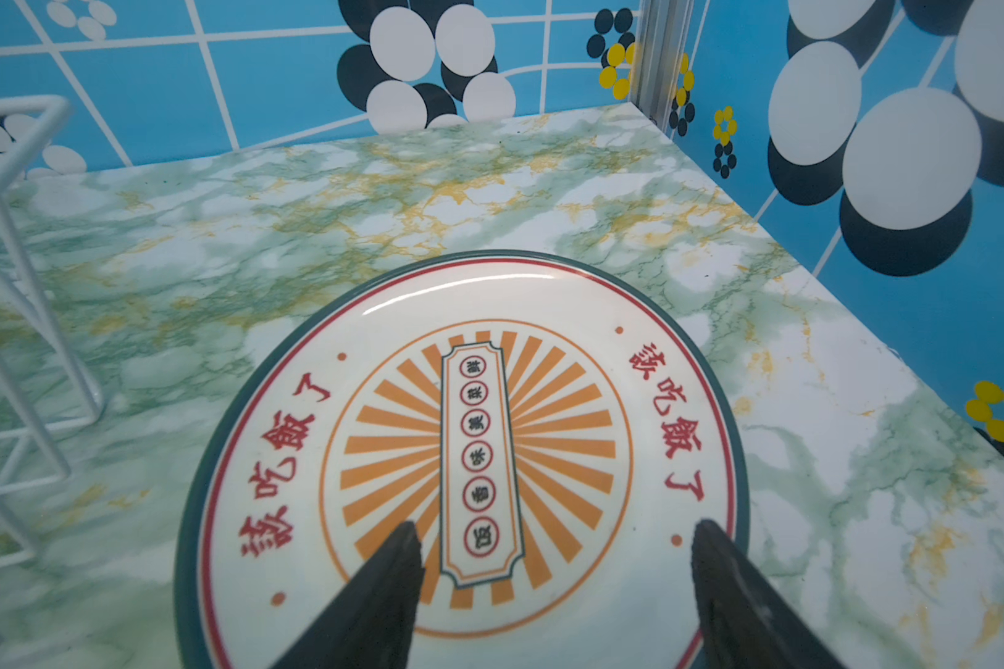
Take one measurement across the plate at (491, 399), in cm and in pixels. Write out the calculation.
Actual size ≈ 17.7 cm
Opposite edges: (199, 467), (743, 467)
Apparent size = 743 − 199 = 544 px
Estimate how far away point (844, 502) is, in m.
0.172
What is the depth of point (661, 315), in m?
0.182
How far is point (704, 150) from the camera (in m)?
0.427
